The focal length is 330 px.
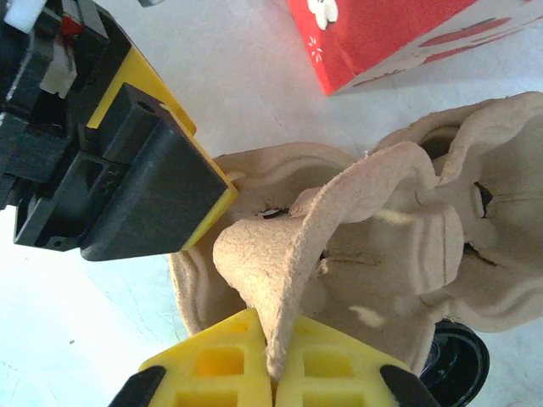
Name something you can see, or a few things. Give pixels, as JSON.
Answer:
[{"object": "top carrier", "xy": [338, 220]}]

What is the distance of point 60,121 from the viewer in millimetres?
106

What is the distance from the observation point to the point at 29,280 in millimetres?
231

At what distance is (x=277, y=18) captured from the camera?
254 millimetres

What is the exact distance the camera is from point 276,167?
16.3 cm

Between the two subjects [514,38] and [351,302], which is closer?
[351,302]

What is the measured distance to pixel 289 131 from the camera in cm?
26.0

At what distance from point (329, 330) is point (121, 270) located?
0.20 metres

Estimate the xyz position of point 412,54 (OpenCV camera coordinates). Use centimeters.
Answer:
(8.4, -8.7, 19.2)

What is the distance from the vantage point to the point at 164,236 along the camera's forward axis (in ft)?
0.42

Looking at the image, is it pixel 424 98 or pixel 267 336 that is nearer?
pixel 267 336

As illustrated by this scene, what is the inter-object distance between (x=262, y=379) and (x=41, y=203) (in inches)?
3.47

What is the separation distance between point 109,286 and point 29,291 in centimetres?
5.3

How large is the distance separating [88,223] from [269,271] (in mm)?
74

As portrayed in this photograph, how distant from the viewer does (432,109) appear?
0.927ft

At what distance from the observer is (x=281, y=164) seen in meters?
0.16

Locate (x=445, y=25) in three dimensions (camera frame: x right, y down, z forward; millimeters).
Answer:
(75, -76, 140)

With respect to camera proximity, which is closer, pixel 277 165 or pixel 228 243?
pixel 228 243
